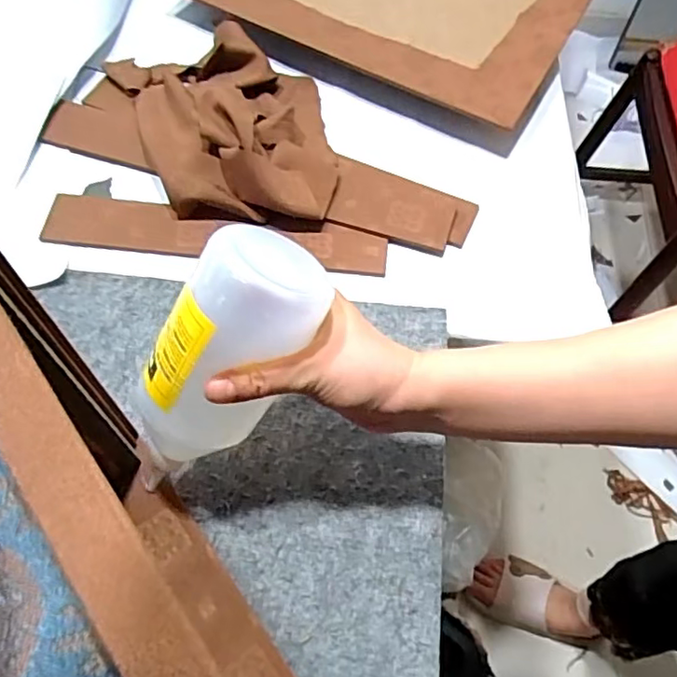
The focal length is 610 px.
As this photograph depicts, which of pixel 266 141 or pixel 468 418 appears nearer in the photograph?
pixel 468 418

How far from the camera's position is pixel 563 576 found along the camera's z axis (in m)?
1.14

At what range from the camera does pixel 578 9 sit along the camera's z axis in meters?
0.69

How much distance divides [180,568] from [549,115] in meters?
0.70

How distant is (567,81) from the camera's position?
171.5 cm

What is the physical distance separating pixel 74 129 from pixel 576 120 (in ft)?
4.69

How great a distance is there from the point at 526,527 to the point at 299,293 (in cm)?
100.3

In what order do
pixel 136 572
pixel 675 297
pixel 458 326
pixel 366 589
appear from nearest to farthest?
pixel 136 572
pixel 366 589
pixel 458 326
pixel 675 297

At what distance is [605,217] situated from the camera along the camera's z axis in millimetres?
1507

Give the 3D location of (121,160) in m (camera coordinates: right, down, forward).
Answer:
(-0.212, -0.174, 0.600)

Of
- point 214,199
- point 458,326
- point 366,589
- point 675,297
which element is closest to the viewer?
point 366,589

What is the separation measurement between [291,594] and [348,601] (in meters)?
0.04

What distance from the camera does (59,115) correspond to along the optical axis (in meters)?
0.62

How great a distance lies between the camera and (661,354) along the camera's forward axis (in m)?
0.34

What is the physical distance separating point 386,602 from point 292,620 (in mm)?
64

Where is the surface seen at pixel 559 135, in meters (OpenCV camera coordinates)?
(0.291, -0.267, 0.807)

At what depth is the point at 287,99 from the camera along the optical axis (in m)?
0.64

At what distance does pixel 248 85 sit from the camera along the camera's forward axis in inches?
24.91

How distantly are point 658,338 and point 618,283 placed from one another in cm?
123.3

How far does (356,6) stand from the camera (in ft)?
2.16

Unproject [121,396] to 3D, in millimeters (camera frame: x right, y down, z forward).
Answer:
(-169, 45, 478)
